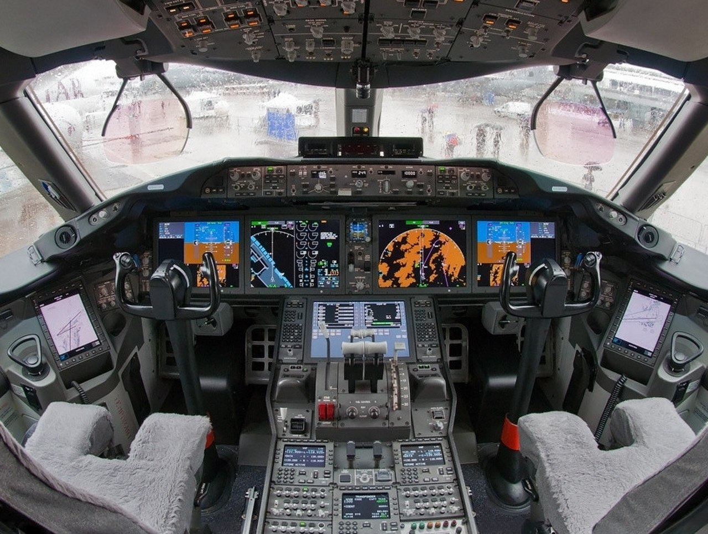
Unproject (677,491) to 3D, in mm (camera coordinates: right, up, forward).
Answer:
(561, -389, 939)

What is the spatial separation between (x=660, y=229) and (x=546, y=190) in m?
0.60

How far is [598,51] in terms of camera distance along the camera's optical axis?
254cm

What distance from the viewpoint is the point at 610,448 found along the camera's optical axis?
6.83 ft

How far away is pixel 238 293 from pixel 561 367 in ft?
6.65

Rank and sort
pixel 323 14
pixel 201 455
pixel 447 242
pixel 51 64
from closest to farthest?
pixel 201 455 < pixel 323 14 < pixel 51 64 < pixel 447 242

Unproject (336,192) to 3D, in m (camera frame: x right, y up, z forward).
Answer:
(-0.10, 0.41, 2.98)

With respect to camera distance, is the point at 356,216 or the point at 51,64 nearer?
the point at 51,64

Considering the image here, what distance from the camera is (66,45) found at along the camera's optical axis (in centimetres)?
215

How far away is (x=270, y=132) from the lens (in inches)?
139

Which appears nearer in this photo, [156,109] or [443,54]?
[443,54]

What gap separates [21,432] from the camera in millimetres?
2695

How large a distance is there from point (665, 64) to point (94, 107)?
305 cm

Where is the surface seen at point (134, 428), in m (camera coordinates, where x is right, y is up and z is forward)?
(-1.25, -0.92, 3.09)

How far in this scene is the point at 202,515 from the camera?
9.01 feet

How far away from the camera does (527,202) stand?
304 cm

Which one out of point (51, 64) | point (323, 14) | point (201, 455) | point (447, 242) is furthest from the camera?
point (447, 242)

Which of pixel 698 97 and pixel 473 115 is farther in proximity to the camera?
pixel 473 115

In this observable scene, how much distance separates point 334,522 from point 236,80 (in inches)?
100

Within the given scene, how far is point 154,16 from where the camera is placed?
2.09m

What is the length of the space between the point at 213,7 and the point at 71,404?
4.94 feet

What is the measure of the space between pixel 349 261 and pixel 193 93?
1.38 meters

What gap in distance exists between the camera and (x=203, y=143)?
11.4ft
